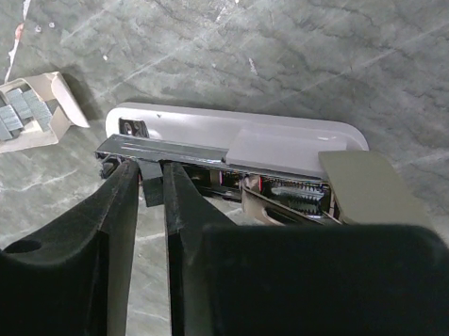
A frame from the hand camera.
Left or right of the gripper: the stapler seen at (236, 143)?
right

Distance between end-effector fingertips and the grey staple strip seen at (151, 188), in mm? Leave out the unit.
8

